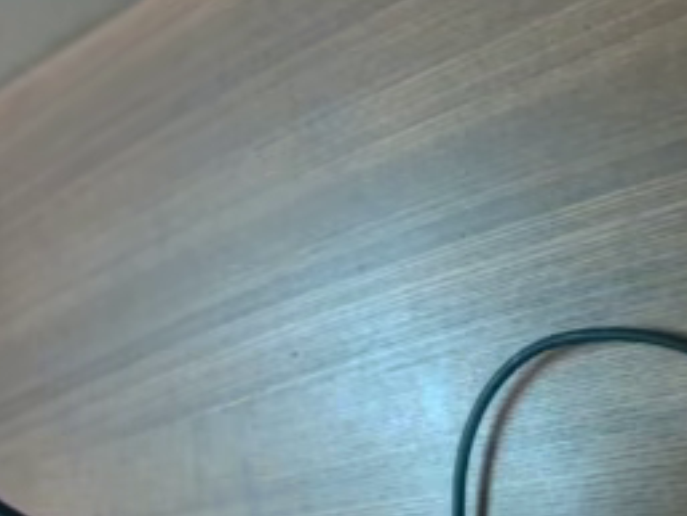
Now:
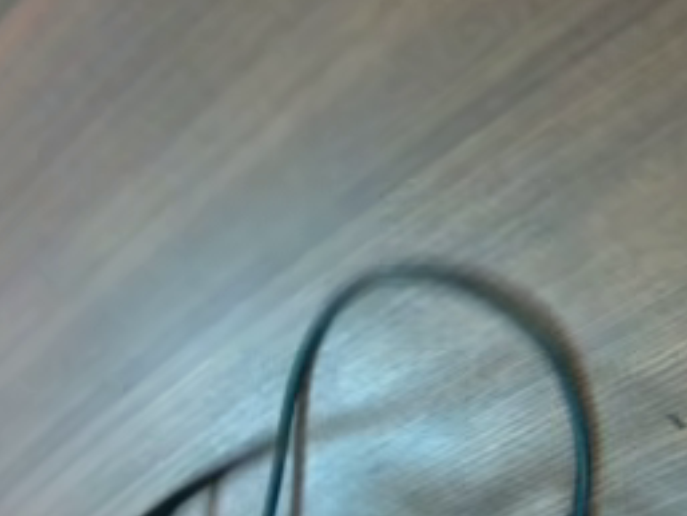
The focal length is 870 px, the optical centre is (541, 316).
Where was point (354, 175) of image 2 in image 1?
[685, 127]
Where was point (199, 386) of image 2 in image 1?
[441, 289]
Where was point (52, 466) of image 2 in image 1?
[256, 320]
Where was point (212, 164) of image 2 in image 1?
[526, 73]
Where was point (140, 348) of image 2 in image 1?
[388, 234]
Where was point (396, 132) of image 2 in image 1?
out of view
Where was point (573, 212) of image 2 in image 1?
out of view
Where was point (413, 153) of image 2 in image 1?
out of view
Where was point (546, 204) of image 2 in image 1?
out of view
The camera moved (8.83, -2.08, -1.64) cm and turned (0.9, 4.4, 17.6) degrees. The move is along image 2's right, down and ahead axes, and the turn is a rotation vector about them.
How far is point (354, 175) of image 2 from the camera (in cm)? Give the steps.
In image 1: (685, 127)
Lens distortion: small
Without the rotation = (685, 127) rotated by (-0.9, -4.4, -17.6) degrees = (557, 118)
Parallax in x = 557 - 354 = 203 px
Pixels from centre = 557 - 541 = 16 px
Depth = (focal length × move right - pixels from centre × move ahead) / parallax = (870 × 8.83 - 16 × (-1.64)) / 203 = (7682.1 - (-26.24)) / 203 = 7708.34 / 203 = 38.0 cm
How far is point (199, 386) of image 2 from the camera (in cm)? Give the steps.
In image 1: (441, 289)
Lens distortion: small
Without the rotation = (441, 289) rotated by (-0.9, -4.4, -17.6) degrees = (372, 344)
Parallax in x = 372 - 199 = 173 px
Pixels from centre = 372 - 541 = -169 px
Depth = (focal length × move right - pixels from centre × move ahead) / parallax = (870 × 8.83 - (-169) × (-1.64)) / 173 = (7682.1 - 277.16) / 173 = 7404.94 / 173 = 42.8 cm
